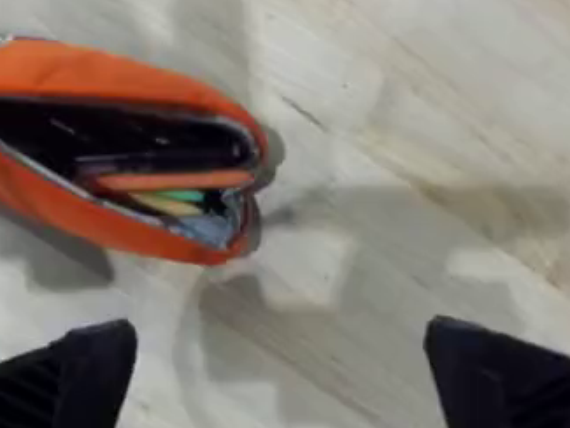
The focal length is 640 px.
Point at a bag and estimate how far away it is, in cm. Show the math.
Position in the image: (106, 144)
Endpoints: (24, 213), (74, 46)
Apparent size = sqrt((74 - 24)**2 + (213 - 46)**2) = 174 px
Actual size ~ 9.1 cm
Distance from the camera = focal length * actual size / apparent size = 640 * 9.1 / 174 = 33.5 cm
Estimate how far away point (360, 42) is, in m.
0.38
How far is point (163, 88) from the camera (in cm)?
30.7
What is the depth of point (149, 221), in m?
0.32
